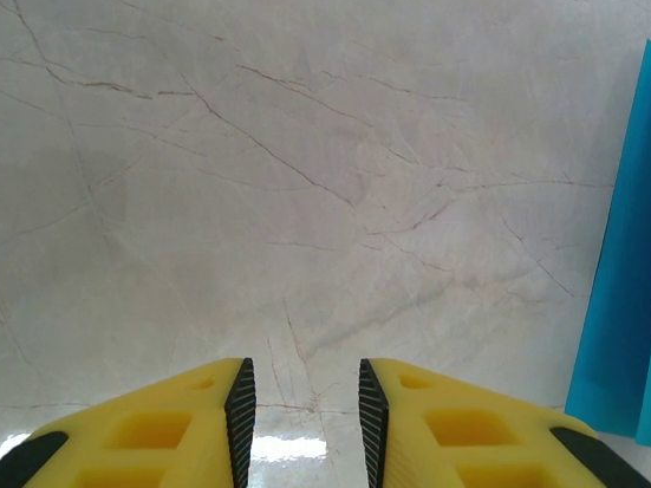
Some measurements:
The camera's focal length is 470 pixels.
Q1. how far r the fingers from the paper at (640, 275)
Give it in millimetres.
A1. The Euclidean distance from the gripper fingertips to the paper at (640, 275) is 212 millimetres.

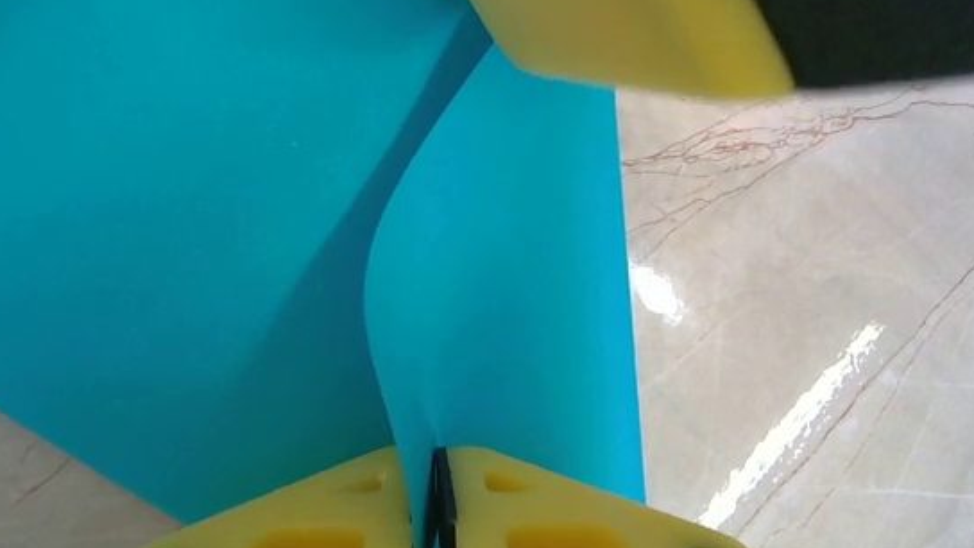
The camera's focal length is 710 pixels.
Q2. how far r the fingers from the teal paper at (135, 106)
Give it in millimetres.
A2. The Euclidean distance from the gripper fingertips to the teal paper at (135, 106) is 60 millimetres.

